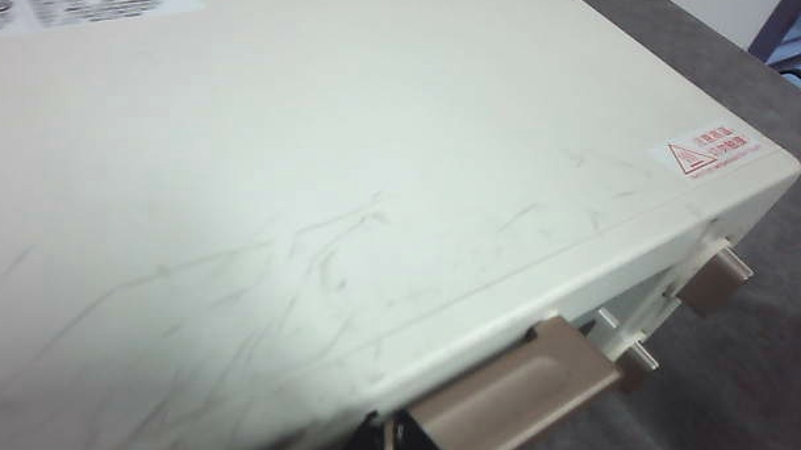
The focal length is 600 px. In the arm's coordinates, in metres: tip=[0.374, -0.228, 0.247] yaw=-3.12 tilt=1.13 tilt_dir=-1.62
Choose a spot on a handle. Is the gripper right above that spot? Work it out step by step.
Handle: pixel (517, 404)
Spot straight below the gripper: (383, 429)
Error right in the picture: about 0.039 m
Error up in the picture: about 0.019 m
Picture right, in the arm's axes = (cos(yaw), sin(yaw)) = (cos(-3.12), sin(-3.12)) = (-1.000, -0.022)
Picture up, in the arm's axes = (-sin(yaw), cos(yaw)) = (0.022, -1.000)
Move = error right * picture right + error up * picture up = 0.039 * (-1.000, -0.022) + 0.019 * (0.022, -1.000) = (-0.039, -0.020) m
Target = tip + move = (0.374, -0.228) + (-0.039, -0.020) = (0.335, -0.248) m
Distance to move = sqrt((-0.039)^2 + (-0.020)^2) = 0.044 m
Lined up (within 0.02 m)? 0.044 >= 0.02, so no
